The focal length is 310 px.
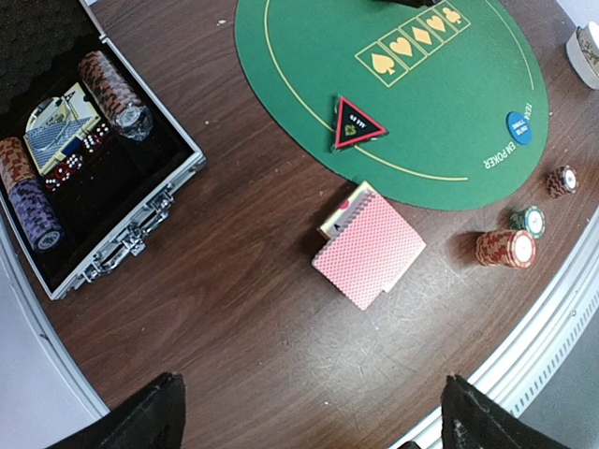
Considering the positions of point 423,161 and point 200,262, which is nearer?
point 200,262

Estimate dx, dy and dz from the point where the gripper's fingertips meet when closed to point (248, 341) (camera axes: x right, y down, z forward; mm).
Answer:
(-59, 52, 197)

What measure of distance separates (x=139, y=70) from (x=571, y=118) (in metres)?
0.66

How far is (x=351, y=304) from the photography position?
1.011ft

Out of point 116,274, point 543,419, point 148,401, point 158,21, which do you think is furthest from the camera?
point 543,419

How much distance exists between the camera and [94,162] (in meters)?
0.27

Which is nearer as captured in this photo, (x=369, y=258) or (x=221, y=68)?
(x=369, y=258)

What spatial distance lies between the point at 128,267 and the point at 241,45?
273 millimetres

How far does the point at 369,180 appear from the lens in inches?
12.55

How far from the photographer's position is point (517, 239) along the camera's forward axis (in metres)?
0.28

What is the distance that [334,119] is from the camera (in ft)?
1.05

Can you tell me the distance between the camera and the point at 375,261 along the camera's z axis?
277mm

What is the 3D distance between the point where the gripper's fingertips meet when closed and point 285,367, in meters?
0.22

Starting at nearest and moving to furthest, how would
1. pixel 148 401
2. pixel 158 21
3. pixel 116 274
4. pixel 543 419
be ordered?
1. pixel 148 401
2. pixel 116 274
3. pixel 158 21
4. pixel 543 419

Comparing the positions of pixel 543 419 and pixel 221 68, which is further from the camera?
pixel 543 419

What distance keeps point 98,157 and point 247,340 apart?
24.1cm

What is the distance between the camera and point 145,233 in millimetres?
277

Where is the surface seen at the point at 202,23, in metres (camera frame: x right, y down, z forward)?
(-0.128, -0.255, 0.310)

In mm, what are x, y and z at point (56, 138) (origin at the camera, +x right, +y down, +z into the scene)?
(-262, -99, 247)

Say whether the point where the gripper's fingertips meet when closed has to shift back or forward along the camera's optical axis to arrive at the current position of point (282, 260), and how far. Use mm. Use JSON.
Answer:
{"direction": "forward", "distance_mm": 208}

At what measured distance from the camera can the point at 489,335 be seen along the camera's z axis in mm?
329

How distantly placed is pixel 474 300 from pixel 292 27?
0.39m

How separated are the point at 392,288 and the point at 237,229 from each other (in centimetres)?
16.8

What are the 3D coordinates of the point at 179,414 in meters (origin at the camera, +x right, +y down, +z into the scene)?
(-0.045, 0.063, 0.091)

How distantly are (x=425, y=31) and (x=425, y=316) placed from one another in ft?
1.22

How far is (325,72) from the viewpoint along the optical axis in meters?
0.32

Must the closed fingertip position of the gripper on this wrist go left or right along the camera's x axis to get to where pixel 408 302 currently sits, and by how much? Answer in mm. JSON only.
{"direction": "right", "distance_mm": 106}
